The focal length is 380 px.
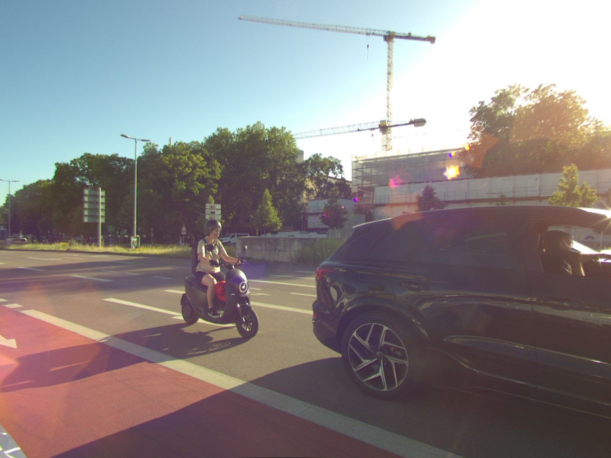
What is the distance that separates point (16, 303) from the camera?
8094mm

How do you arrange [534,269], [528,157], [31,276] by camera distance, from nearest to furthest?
[534,269]
[31,276]
[528,157]

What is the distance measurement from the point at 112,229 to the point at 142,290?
55185mm

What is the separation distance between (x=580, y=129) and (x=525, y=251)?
5772 centimetres

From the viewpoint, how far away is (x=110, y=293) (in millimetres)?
9417

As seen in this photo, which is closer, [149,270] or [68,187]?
[149,270]

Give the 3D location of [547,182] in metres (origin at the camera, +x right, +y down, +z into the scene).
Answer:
(26.29, -4.91, 43.21)

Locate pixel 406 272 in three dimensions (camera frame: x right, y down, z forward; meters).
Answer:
(0.82, 0.35, 3.20)

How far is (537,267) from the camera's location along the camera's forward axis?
2697 millimetres

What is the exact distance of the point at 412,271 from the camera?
125 inches

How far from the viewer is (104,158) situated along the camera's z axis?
72366 millimetres

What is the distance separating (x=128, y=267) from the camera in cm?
1676

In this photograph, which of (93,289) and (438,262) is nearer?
(438,262)

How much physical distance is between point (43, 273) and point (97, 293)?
7055 mm

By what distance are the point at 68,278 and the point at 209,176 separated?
61831 millimetres

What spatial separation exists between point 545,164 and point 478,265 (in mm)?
55316

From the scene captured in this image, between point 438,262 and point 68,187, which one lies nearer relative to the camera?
point 438,262

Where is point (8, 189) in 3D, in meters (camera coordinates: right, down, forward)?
(-38.08, -4.97, 46.64)

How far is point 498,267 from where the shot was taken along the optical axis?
2.94 m

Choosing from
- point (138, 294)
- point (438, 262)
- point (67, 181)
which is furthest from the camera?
point (67, 181)

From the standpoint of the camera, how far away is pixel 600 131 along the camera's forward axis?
47.7 m

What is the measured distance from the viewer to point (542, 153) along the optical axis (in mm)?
56510

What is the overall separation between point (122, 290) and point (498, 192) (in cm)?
4557
